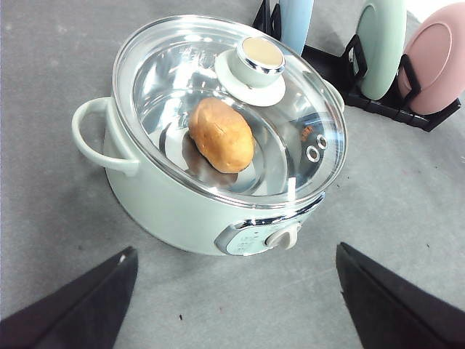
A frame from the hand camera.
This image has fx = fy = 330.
**Quick check: width of the orange-brown oval potato seen at (220, 132)?
A: 41 mm
B: 178 mm
C: 86 mm**
C

